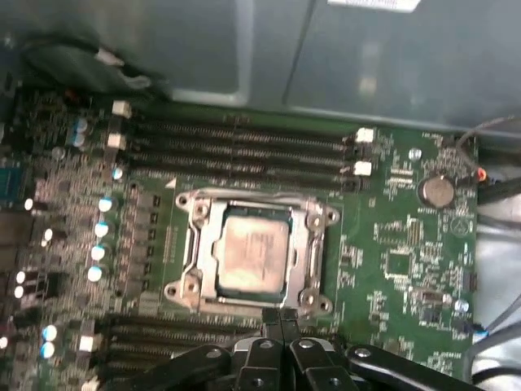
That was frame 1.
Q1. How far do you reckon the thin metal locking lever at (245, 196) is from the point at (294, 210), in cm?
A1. The distance of the thin metal locking lever at (245, 196) from the point at (294, 210) is about 3.2 centimetres.

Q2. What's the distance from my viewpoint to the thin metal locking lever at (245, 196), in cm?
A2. Looking through the camera, the thin metal locking lever at (245, 196) is about 20.1 centimetres away.

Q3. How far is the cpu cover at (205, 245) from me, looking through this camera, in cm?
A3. The cpu cover at (205, 245) has a depth from the camera of 19.3 centimetres.

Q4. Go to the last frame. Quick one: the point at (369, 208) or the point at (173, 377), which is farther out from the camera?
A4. Of the point at (173, 377) and the point at (369, 208), the camera is farther from the point at (369, 208).

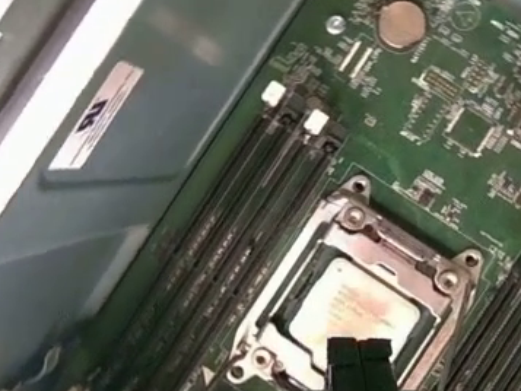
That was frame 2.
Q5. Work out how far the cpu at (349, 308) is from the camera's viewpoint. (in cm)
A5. From the viewpoint of this photo, the cpu at (349, 308) is 23.8 centimetres away.

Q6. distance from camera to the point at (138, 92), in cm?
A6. The estimated depth of the point at (138, 92) from the camera is 15.5 centimetres.

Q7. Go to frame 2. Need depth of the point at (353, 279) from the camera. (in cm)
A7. The point at (353, 279) lies at roughly 23.7 centimetres from the camera.

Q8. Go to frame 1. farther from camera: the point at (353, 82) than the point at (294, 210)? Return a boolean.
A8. false

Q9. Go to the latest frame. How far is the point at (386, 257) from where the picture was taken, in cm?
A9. The point at (386, 257) is at a depth of 23.5 centimetres.

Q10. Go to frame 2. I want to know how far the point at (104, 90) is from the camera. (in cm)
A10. The camera sees the point at (104, 90) at a depth of 13.7 centimetres.

